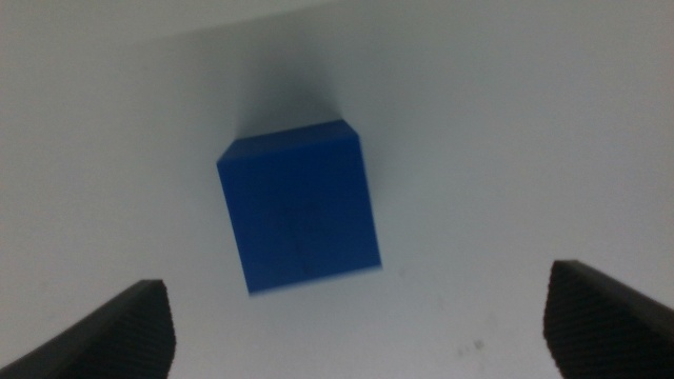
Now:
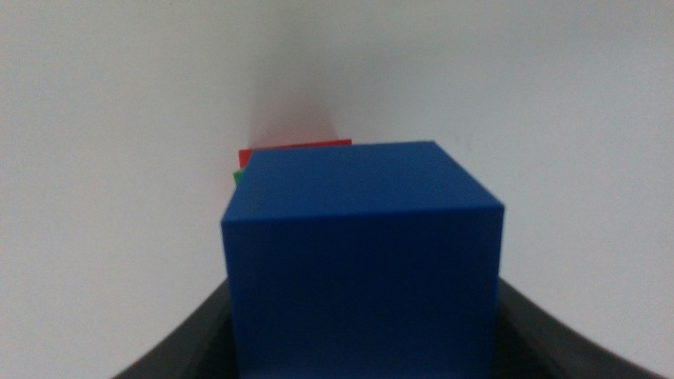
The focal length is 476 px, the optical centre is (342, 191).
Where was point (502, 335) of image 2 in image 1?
on the gripper
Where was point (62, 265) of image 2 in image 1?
[506, 158]
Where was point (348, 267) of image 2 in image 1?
moved
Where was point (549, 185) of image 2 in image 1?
out of view
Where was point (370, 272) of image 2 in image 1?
moved
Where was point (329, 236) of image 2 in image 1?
moved
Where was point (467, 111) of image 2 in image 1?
out of view
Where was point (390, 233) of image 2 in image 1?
moved
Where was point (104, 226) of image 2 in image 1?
[560, 109]
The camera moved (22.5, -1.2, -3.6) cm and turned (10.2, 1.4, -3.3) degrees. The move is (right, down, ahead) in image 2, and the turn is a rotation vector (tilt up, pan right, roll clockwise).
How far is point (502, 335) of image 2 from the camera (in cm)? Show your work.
Match in image 1: it moves with the camera, so can't triangulate
Depth ≈ 9.3 cm
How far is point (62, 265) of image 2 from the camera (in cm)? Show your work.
Match in image 1: (506, 158)
Lens distortion: small
Without the rotation = (506, 158) rotated by (-10.2, -1.4, 3.3) degrees = (493, 252)
Shift in x = 493 − 62 = 431 px
Pixels from centre = 493 − 342 = 151 px
Depth = (focal length × move right − pixels from centre × move ahead) ÷ shift = (476 × 22.5 − 151 × (-3.6)) ÷ 431 = (10710 − (-543.6)) ÷ 431 = 11253.6 ÷ 431 = 26.1 cm
